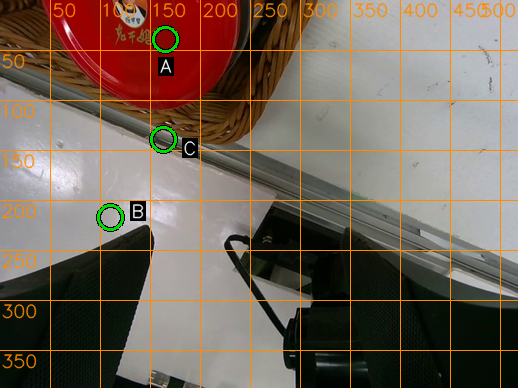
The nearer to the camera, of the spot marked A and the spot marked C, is the spot marked A.
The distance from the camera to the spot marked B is 14 inches.
